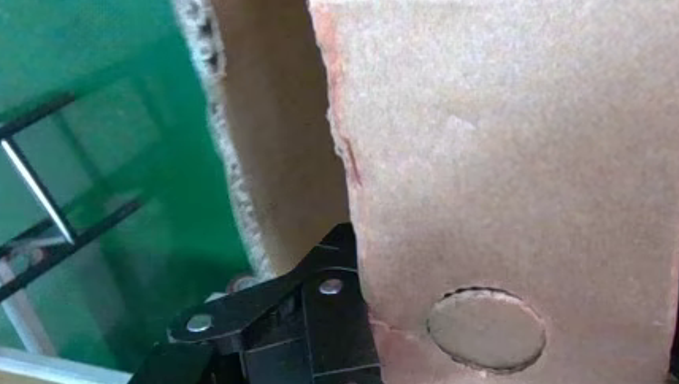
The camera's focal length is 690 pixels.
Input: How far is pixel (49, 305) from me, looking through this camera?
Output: 1.76 m
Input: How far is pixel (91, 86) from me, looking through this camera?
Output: 1.35 m
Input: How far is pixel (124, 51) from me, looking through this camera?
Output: 1.27 m
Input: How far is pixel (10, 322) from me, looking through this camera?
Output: 1.58 m
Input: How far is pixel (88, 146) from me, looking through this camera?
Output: 1.43 m
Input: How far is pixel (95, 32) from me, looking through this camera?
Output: 1.28 m
